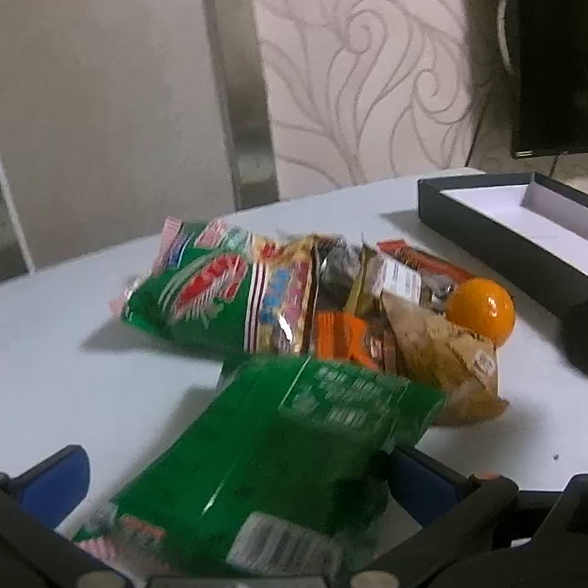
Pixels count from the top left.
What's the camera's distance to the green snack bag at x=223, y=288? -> 10.2 inches
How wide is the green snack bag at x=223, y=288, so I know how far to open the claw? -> 3.9 inches
